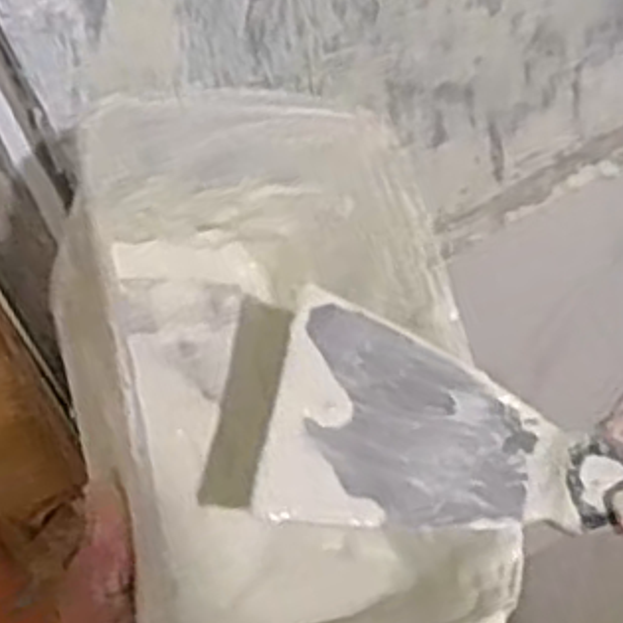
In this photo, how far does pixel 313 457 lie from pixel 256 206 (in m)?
0.108

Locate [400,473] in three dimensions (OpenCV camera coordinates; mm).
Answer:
(27, 48, 350)

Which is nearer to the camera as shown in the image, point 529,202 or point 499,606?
point 499,606

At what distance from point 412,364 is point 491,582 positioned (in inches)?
2.77

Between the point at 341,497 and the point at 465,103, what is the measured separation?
0.225 metres

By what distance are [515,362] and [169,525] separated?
35.9 cm

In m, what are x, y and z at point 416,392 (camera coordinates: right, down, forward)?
(0.033, 0.025, 0.362)

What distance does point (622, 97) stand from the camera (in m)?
0.558

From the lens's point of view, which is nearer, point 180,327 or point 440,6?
point 180,327

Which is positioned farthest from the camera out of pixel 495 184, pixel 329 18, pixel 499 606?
pixel 495 184

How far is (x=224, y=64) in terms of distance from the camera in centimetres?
42.3

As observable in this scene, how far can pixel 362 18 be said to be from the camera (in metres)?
0.438

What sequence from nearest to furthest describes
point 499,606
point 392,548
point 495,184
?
point 499,606, point 392,548, point 495,184

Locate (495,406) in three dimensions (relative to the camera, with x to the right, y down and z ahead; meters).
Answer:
(0.058, 0.030, 0.368)

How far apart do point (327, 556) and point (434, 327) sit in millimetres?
83

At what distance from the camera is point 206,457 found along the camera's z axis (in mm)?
392

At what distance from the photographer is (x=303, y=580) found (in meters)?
0.380

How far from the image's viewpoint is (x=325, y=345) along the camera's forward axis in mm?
359

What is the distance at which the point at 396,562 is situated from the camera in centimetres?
37.8

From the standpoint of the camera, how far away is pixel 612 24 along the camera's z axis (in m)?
0.512

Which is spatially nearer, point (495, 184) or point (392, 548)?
point (392, 548)

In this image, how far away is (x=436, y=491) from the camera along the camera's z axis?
1.151ft

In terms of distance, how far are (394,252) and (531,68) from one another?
0.157 metres
